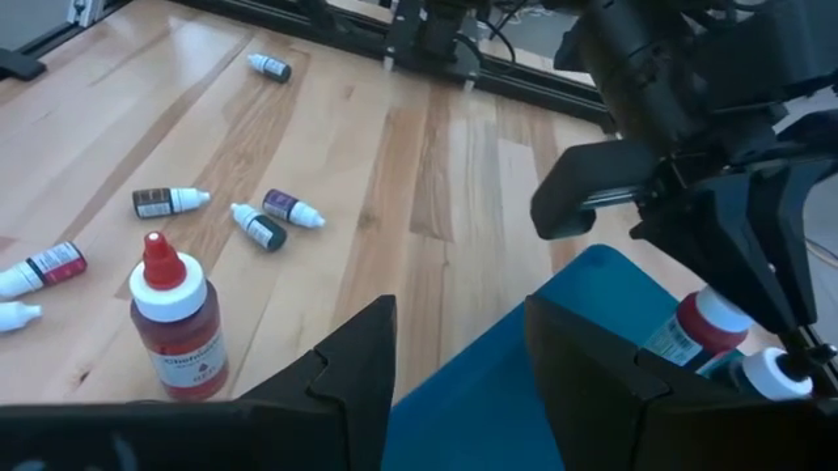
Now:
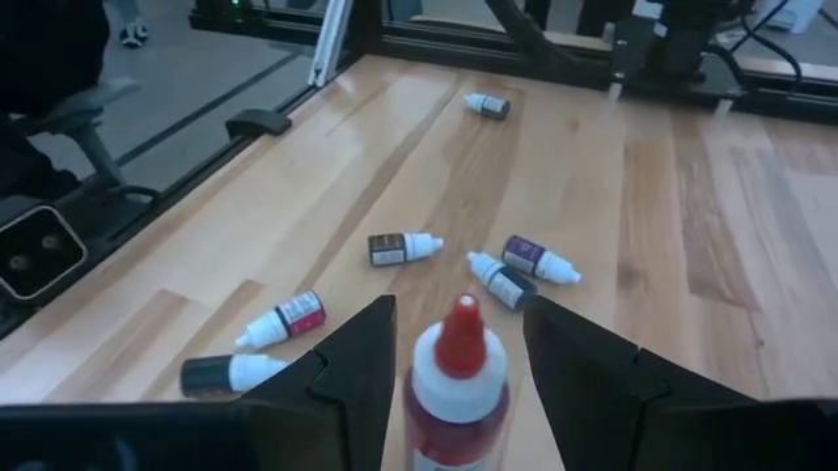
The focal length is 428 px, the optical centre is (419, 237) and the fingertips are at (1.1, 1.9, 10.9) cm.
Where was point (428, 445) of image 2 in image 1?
[155, 344]
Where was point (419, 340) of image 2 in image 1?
[135, 270]
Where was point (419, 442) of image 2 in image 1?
[149, 344]
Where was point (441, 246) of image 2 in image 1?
[209, 199]
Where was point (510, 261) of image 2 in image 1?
[269, 210]
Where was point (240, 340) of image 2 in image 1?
out of view
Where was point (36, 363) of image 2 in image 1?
out of view
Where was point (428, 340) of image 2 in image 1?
[139, 268]
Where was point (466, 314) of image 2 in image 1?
[156, 245]
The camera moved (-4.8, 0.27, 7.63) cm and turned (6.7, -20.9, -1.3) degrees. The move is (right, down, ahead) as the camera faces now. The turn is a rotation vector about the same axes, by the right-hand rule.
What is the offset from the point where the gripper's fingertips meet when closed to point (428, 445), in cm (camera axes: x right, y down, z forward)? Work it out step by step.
Match in image 1: (155, 344)
Lens distortion: small
With the camera's turn undone = (155, 344) rotated by (-6.7, 20.9, 1.3) degrees = (330, 377)
Parallax in x = 330 − 428 = -98 px
Pixels from centre = 330 − 419 = -89 px
Depth = (focal length × move right − pixels from centre × move ahead) ÷ parallax = (428 × (-4.8) − (-89) × 7.63) ÷ (-98) = (-2054.4 − (-679.07)) ÷ (-98) = -1375.33 ÷ (-98) = 14.0 cm
Right of the camera = (x − centre x) × depth ÷ focal length = (428 − 419) × 14.0 ÷ 428 = 0.3 cm
Down from the camera = (y − centre y) × depth ÷ focal length = (445 − 237) × 14.0 ÷ 428 = 6.8 cm
From the fingertips = (right, down, depth) − fingertips = (0.3, 6.8, 14.0) − (1.1, 1.9, 10.9) = (-0.8, 4.9, 3.1) cm
Would closing now pinch that exact spot? no
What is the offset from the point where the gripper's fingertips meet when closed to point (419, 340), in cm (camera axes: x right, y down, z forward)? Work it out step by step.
Match in image 1: (135, 270)
Lens distortion: small
With the camera's turn undone = (135, 270) rotated by (-6.7, 20.9, 1.3) degrees = (320, 309)
Parallax in x = 320 − 419 = -99 px
Pixels from centre = 320 − 419 = -99 px
Depth = (focal length × move right − pixels from centre × move ahead) ÷ parallax = (428 × (-4.8) − (-99) × 7.63) ÷ (-99) = (-2054.4 − (-755.37)) ÷ (-99) = -1299.03 ÷ (-99) = 13.1 cm
Right of the camera = (x − centre x) × depth ÷ focal length = (419 − 419) × 13.1 ÷ 428 = 0.0 cm
Down from the camera = (y − centre y) × depth ÷ focal length = (340 − 237) × 13.1 ÷ 428 = 3.2 cm
From the fingertips = (right, down, depth) − fingertips = (0.0, 3.2, 13.1) − (1.1, 1.9, 10.9) = (-1.1, 1.3, 2.2) cm
Would closing now pinch that exact spot? no
